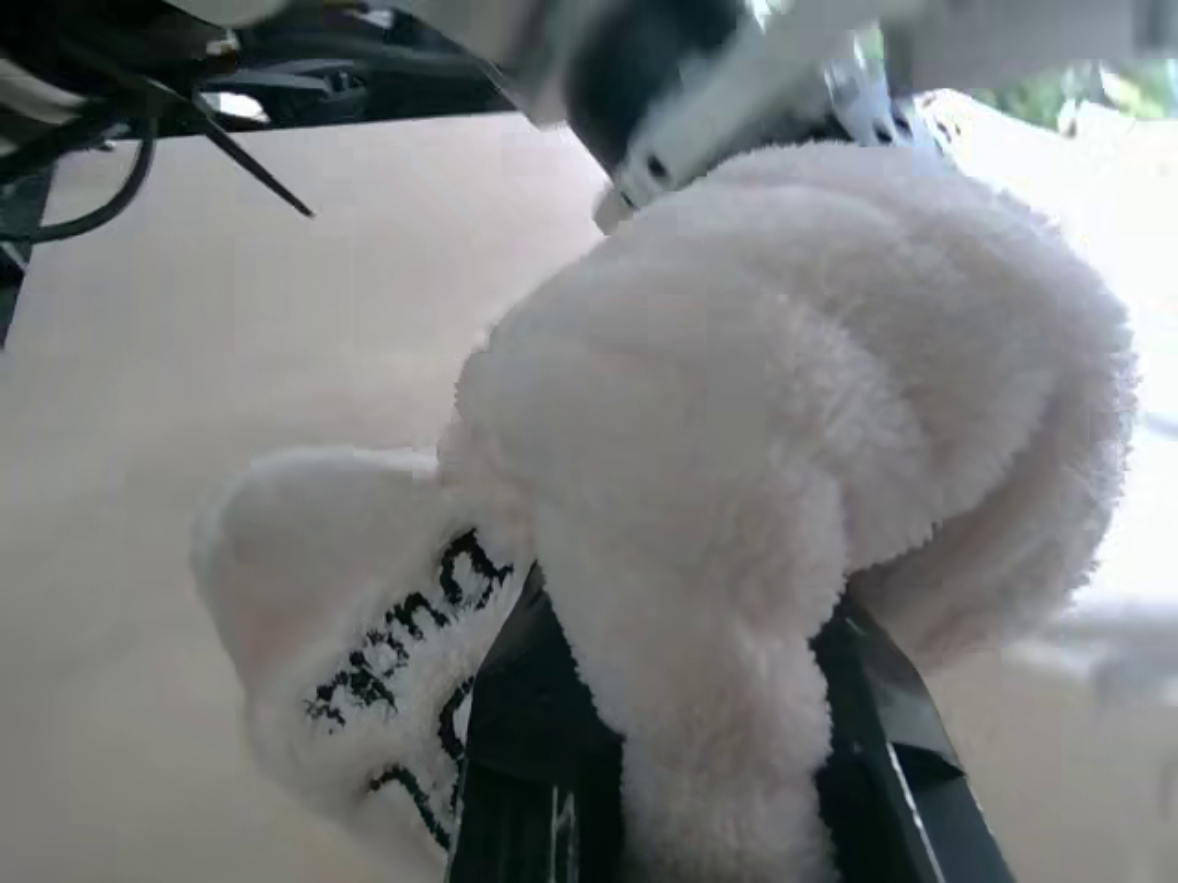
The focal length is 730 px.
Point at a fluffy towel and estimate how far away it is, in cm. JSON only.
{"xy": [832, 372], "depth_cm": 6.0}
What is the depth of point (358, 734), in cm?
11.6
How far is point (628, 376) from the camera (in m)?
0.061
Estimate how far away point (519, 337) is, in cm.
6.9
